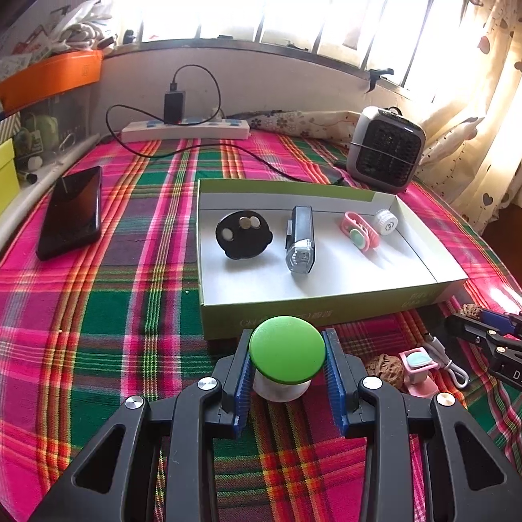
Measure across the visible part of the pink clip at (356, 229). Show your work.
Physical span ≈ 4.6 cm
Edge pixels: (344, 215), (374, 248)
Apparent span = sqrt((374 - 344)^2 + (248 - 215)^2) = 45 px
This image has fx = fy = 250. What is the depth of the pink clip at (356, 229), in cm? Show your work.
Distance from the camera = focal length * physical span / apparent span = 250 * 4.6 / 45 = 25.6 cm
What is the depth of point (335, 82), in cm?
47.2
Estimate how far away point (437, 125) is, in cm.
48.3
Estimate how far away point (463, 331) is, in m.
0.160
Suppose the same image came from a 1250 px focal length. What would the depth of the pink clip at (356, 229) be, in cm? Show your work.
Distance from the camera = focal length * physical span / apparent span = 1250 * 4.6 / 45 = 127.8 cm
